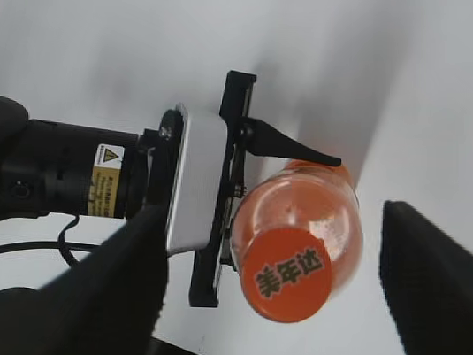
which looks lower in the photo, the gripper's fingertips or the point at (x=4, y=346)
the point at (x=4, y=346)
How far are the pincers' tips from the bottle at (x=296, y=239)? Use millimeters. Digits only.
21
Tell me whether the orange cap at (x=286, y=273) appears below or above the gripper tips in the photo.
below
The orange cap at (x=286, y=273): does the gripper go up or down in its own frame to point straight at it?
down
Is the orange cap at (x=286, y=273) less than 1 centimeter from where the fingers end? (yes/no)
no
